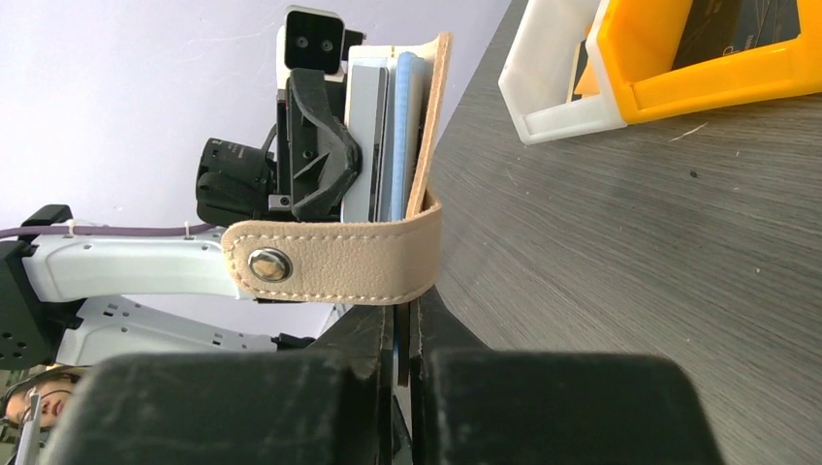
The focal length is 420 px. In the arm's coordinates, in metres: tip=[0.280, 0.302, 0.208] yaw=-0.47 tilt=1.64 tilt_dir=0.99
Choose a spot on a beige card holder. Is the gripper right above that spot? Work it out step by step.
Beige card holder: at (361, 263)
Spot straight below the gripper: (707, 412)
Error right in the picture ≈ 0.035 m (measured parallel to the ground, though from here the point appears left of the landing spot)
Error up in the picture ≈ -0.036 m (measured parallel to the ground, though from here the point appears above the landing spot)
Picture right, in the arm's axes = (cos(yaw), sin(yaw)) = (cos(-0.47), sin(-0.47)) = (0.892, -0.453)
Picture up, in the arm's axes = (-sin(yaw), cos(yaw)) = (0.453, 0.892)
Move = error right × picture right + error up × picture up = 0.035 × (0.892, -0.453) + (-0.036) × (0.453, 0.892) = (0.015, -0.048) m
Target = tip + move = (0.280, 0.302) + (0.015, -0.048) = (0.295, 0.254) m
Length of the move = √(0.015² + (-0.048)²) = 0.050 m
Lined up (within 0.02 m)? 0.050 ≥ 0.02, so no
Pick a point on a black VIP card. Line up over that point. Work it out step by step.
Black VIP card: at (732, 26)
Spot straight below the gripper: (707, 412)
Error right in the picture ≈ 0.143 m
Error up in the picture ≈ 0.200 m
Picture right, in the arm's axes = (cos(yaw), sin(yaw)) = (cos(-0.47), sin(-0.47)) = (0.892, -0.453)
Picture up, in the arm's axes = (-sin(yaw), cos(yaw)) = (0.453, 0.892)
Move = error right × picture right + error up × picture up = 0.143 × (0.892, -0.453) + 0.200 × (0.453, 0.892) = (0.218, 0.114) m
Target = tip + move = (0.280, 0.302) + (0.218, 0.114) = (0.498, 0.416) m
Length of the move = √(0.218² + 0.114²) = 0.246 m
Lined up before the move (within 0.02 m)? 0.246 ≥ 0.02, so no
